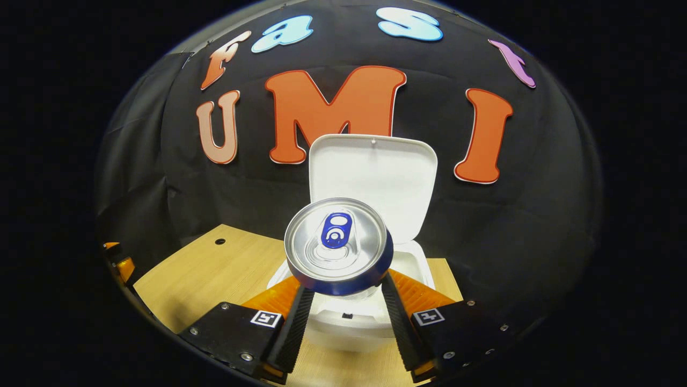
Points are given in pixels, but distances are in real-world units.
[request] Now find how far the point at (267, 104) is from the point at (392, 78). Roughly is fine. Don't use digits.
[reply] thirty-one centimetres
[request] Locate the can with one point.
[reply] (337, 246)
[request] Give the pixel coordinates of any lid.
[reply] (374, 183)
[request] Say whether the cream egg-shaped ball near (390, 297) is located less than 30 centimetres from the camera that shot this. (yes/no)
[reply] cream egg-shaped ball not found
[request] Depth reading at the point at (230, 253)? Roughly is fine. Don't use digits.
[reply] fifty-one centimetres
